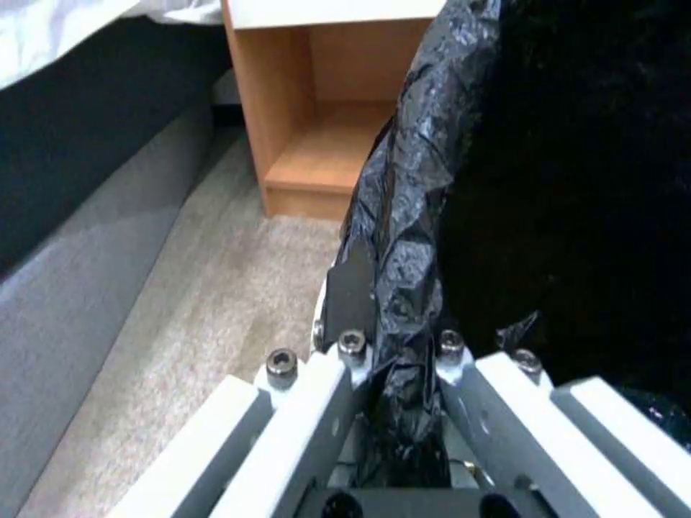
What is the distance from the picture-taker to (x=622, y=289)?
0.717ft

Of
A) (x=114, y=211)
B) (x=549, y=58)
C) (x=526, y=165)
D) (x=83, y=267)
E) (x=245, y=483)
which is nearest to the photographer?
(x=245, y=483)

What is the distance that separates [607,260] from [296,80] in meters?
0.695

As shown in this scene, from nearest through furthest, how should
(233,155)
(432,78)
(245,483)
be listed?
(245,483), (432,78), (233,155)

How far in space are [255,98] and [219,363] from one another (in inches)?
13.96

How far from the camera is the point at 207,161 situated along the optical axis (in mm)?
904

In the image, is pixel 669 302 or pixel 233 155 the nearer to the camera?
pixel 669 302

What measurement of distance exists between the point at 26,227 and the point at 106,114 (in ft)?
0.472

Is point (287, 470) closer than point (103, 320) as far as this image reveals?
Yes

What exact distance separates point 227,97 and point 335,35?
367 mm

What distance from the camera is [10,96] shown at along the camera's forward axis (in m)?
0.350

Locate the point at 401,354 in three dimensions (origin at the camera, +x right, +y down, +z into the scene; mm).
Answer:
(15, 20, 95)

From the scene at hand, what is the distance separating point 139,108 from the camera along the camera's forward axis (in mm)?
516

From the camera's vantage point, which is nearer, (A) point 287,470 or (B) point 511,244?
(A) point 287,470

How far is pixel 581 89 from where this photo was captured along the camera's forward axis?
0.557ft

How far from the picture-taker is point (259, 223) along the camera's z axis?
0.717 m

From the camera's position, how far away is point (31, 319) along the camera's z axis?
41.0 cm

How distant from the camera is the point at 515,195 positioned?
212mm

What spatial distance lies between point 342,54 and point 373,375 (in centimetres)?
83.6

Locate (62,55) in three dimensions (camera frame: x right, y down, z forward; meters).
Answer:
(-0.304, -0.163, 0.373)

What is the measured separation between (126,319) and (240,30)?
406 millimetres

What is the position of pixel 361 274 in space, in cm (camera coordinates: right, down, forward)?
(0.5, 0.4, 11.5)

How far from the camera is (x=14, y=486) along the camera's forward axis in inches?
15.60
